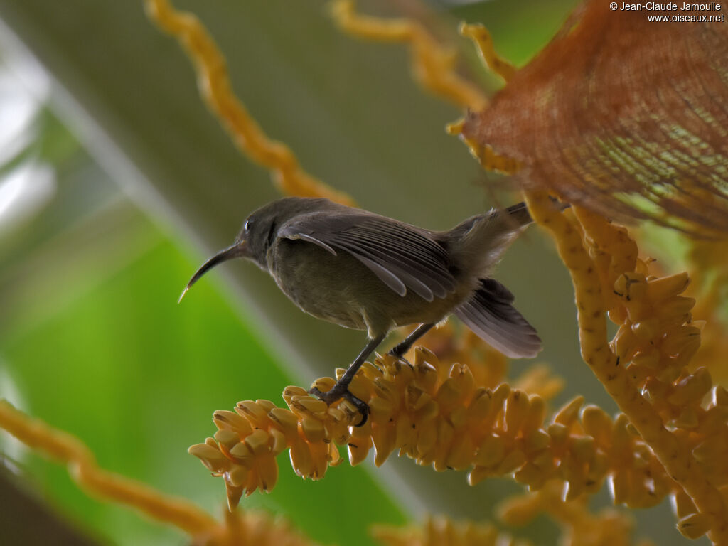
Give the depth of the yellow palm flower cluster at (436, 434) relative to the camera. Answer in centimetres.
31.6
Checking: how far is the yellow palm flower cluster at (436, 434) from the spot at pixel (331, 425)? Answer in centimetres.
2.7
Estimate how far from the lens the spot at pixel (311, 275) is. Answer in centimetres.
42.4
Which of these two is further from the camera: the spot at pixel (708, 141), the spot at pixel (179, 146)?
spot at pixel (179, 146)
How far is the spot at pixel (331, 425) from where the picture was taken? Answer in centimetres.
30.6
